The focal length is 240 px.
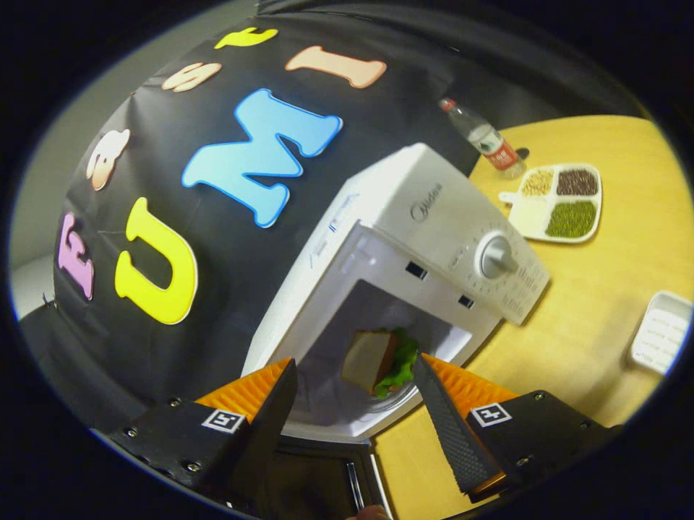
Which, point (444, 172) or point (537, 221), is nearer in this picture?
point (444, 172)

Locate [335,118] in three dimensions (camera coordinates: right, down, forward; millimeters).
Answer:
(-30, -387, 460)

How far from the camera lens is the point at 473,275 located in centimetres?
16.8

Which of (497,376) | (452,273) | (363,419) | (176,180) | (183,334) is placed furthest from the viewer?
(183,334)

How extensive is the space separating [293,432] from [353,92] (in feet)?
2.66

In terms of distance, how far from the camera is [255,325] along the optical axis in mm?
507

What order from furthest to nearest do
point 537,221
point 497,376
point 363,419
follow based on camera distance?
point 363,419
point 537,221
point 497,376

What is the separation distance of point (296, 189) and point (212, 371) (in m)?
0.60

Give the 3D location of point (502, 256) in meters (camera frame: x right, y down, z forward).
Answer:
(0.129, -0.005, 0.161)

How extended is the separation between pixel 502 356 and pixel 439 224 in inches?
8.94

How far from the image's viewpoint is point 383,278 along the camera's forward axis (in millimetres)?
184

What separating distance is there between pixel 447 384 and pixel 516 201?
0.36 m

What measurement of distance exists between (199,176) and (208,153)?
6.9cm

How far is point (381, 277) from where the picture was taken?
18.4 centimetres

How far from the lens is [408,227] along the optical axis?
0.15 metres

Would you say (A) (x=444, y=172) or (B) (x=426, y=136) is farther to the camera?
(B) (x=426, y=136)

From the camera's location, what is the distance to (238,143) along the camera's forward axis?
43.8 centimetres

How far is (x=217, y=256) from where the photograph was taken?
18.53 inches

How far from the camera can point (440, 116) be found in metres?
0.48

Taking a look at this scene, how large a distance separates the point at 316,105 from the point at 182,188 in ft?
1.31

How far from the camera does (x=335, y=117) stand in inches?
18.03

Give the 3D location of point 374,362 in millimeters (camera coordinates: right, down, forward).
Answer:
(38, 160, 287)
